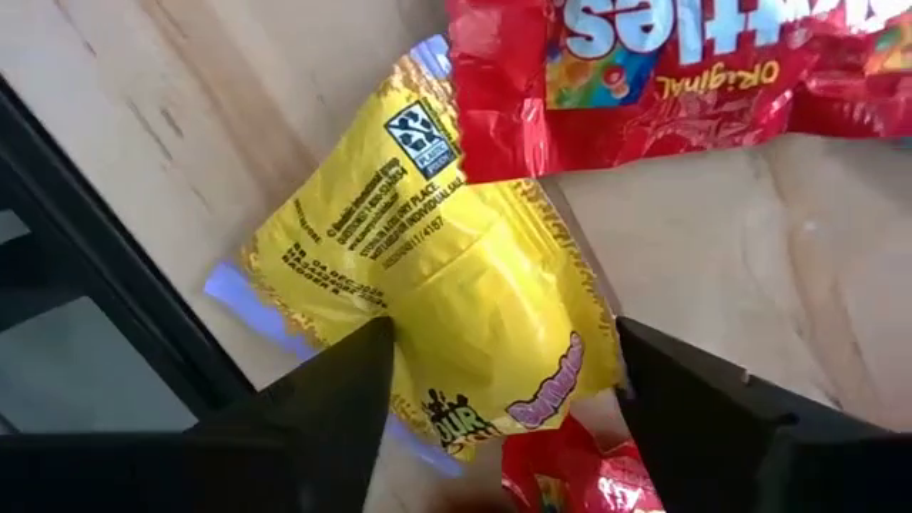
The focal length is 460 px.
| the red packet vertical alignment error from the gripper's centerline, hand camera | 0.057 meters up |
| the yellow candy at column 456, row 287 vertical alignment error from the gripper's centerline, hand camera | 0.021 meters up |
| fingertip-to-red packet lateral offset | 0.018 meters right |
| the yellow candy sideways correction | 0.012 meters left |
